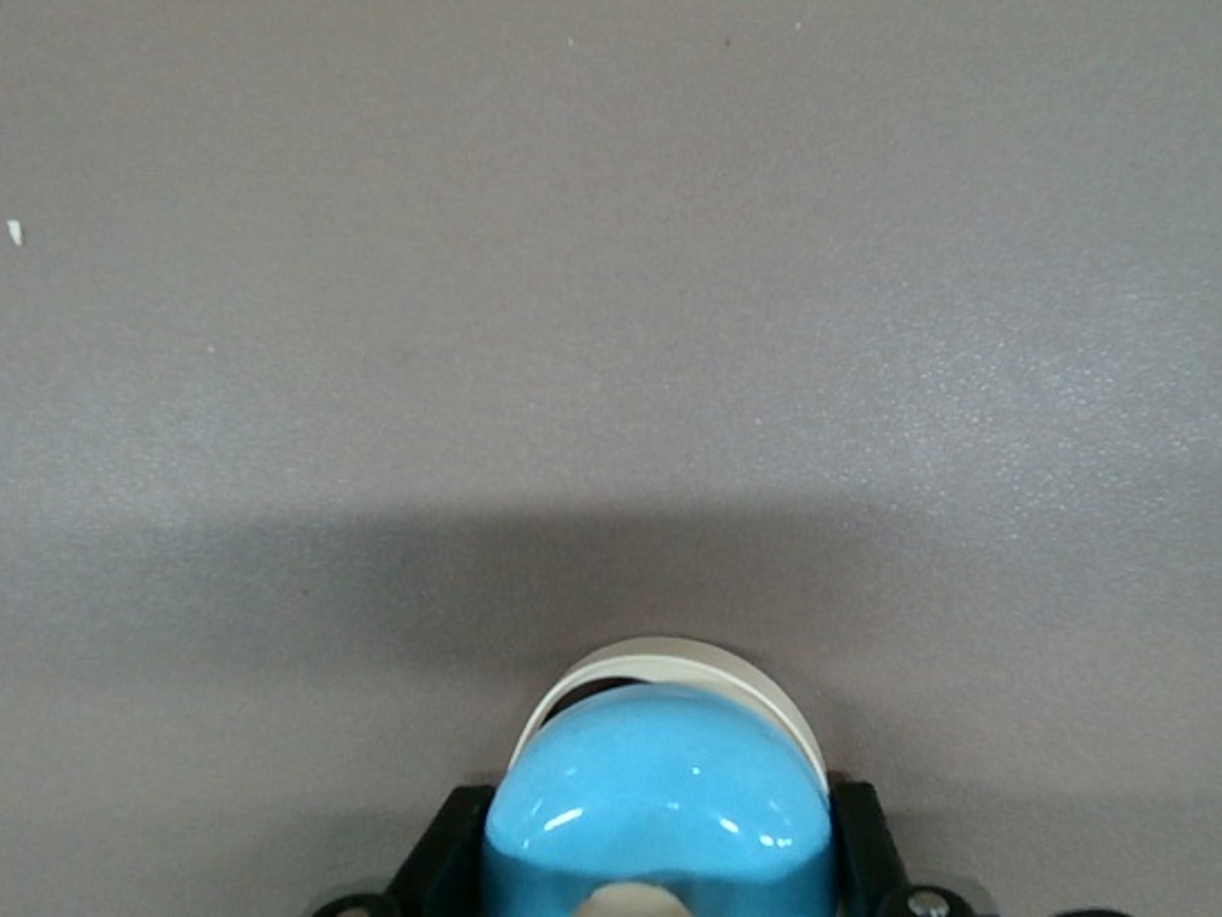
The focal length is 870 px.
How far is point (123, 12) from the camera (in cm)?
16.2
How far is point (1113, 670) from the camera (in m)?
0.152
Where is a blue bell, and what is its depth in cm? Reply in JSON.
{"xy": [661, 895], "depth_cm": 11.5}
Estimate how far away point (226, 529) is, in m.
0.162
